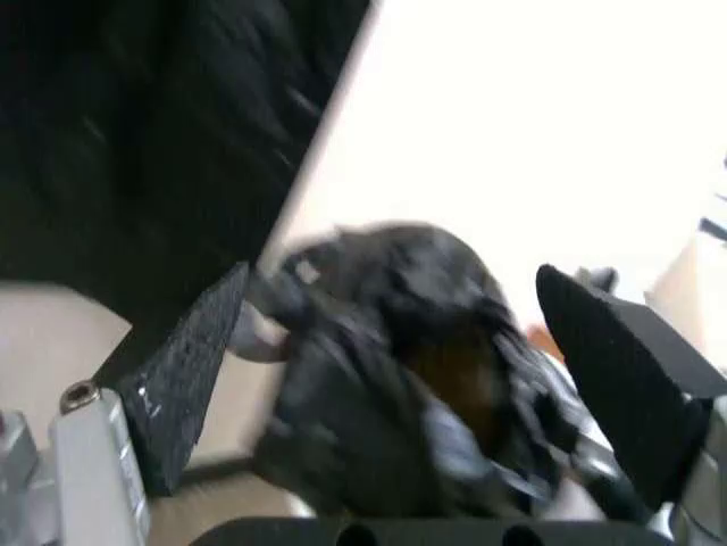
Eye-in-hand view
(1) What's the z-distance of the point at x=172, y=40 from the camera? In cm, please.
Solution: 30.0
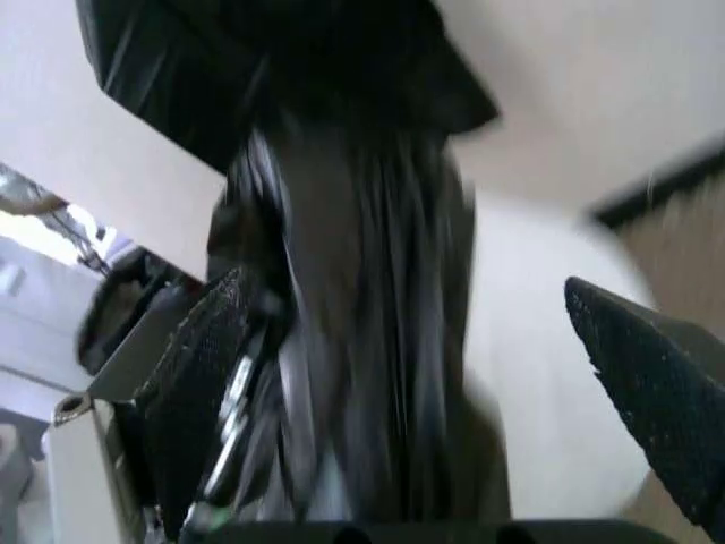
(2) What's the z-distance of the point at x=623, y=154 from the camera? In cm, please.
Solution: 48.4
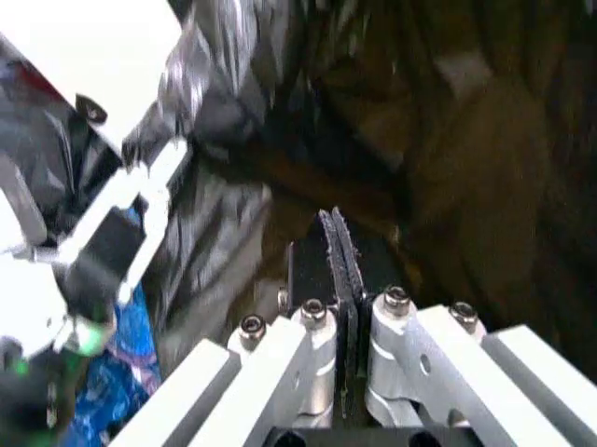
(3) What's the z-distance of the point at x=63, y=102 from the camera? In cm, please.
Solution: 62.4
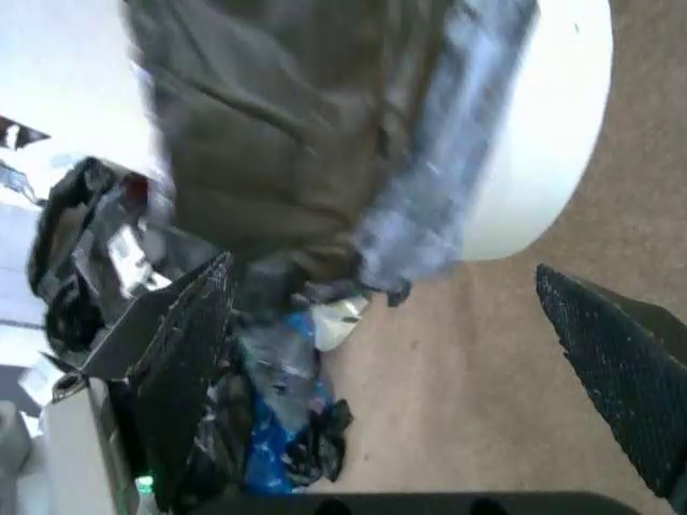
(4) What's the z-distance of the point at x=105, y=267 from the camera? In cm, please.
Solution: 69.8
